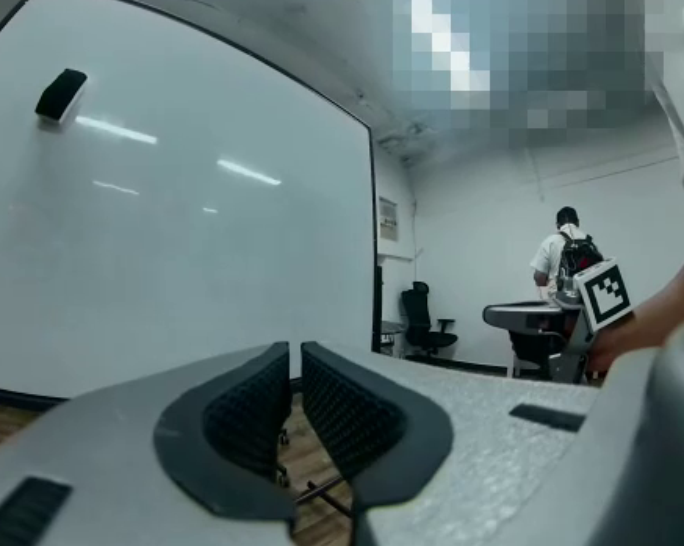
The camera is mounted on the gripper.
1. From the camera's point of view, how much farther is the surface at (252, 100) than the whiteboard at (151, 222)?
0.148 m.
